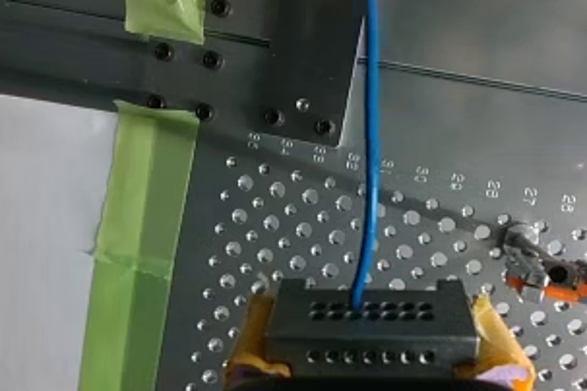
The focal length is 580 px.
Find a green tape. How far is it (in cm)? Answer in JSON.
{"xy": [155, 136], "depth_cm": 34.7}
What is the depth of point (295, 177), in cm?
34.1
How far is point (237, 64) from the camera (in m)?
0.34
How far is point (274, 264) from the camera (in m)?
0.34
